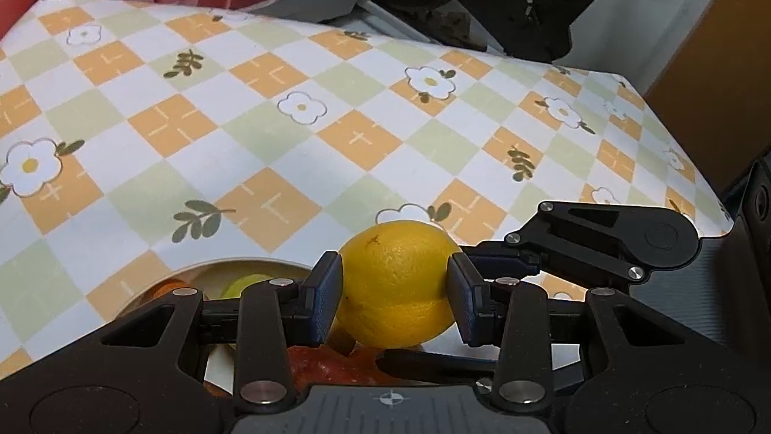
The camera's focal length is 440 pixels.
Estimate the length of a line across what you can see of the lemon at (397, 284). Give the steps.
Real size: about 4.9 cm
Opposite edges: (395, 348), (401, 221)
Size in the image = sqrt((401 - 395)^2 + (348 - 221)^2) = 127 px
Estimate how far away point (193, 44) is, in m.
0.386
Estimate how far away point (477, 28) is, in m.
1.463
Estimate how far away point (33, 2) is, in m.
0.479
